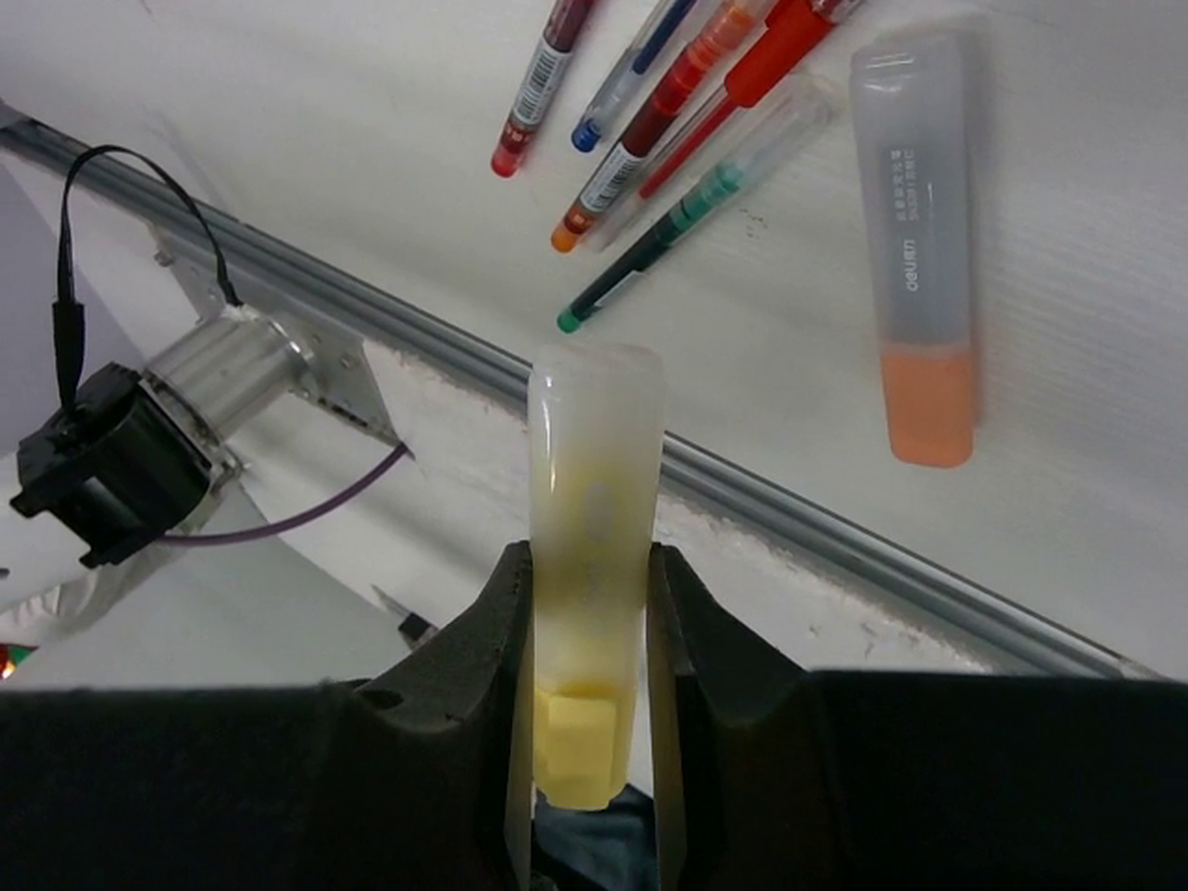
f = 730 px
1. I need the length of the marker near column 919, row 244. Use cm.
11.4cm end to end.
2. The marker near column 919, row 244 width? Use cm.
Looks like 2.4cm.
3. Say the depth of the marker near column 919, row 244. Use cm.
It's roughly 18.2cm from the lens.
